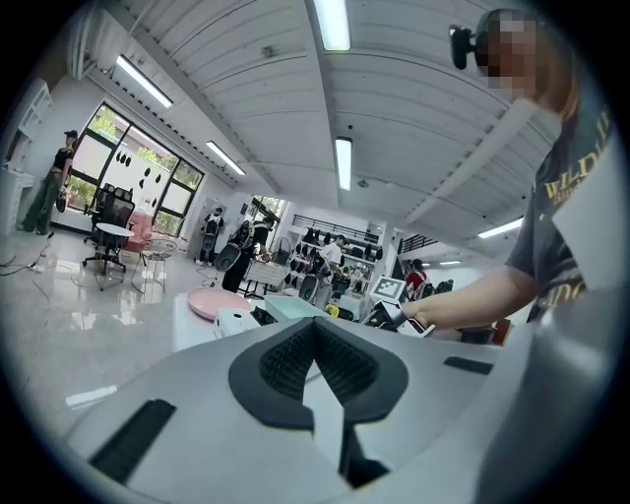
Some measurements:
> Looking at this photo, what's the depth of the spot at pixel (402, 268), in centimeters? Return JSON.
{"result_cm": 706.7}
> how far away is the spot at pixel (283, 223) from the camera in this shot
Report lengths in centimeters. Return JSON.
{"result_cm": 529.1}
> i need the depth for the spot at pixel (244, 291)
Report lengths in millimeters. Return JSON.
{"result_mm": 2714}
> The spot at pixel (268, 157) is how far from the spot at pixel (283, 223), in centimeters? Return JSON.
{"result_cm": 256.2}
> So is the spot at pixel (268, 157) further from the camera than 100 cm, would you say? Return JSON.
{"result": true}
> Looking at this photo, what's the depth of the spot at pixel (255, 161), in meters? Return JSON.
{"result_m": 3.171}
